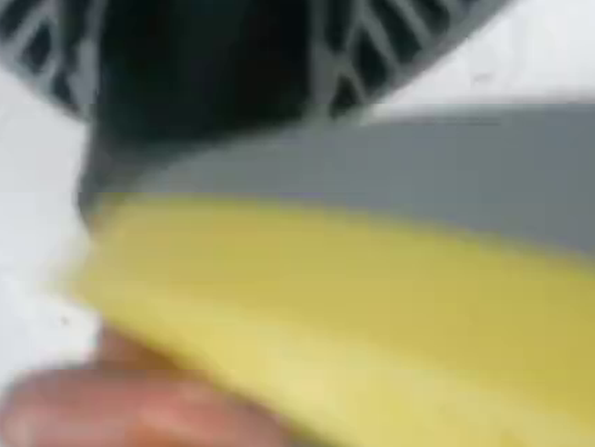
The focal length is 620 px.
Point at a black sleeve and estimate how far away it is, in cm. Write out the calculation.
Pixel: (201, 0)
Endpoints: (100, 55), (308, 61)
Size in pixels = √((308 − 100)² + (61 − 55)²) = 208 px
Real size ≈ 2.8 cm
Depth = focal length × real size ÷ size in pixels = 620 × 2.8 ÷ 208 = 8.3 cm
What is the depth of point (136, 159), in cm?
7.9
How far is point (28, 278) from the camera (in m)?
0.239
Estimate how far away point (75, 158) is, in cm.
26.6
